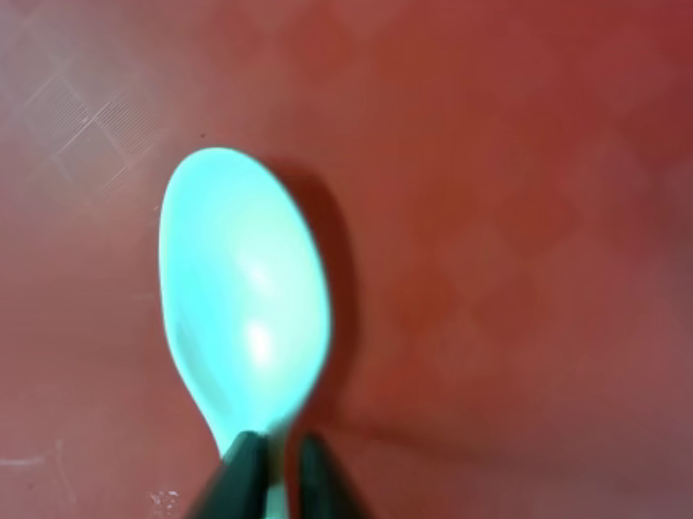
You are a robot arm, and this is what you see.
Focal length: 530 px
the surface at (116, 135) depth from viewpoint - 4.1 inches.
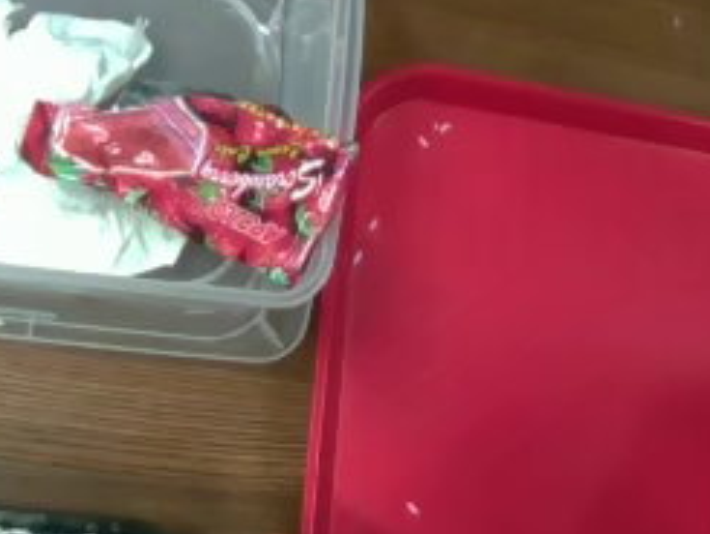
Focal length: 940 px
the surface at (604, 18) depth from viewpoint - 20.0 inches.
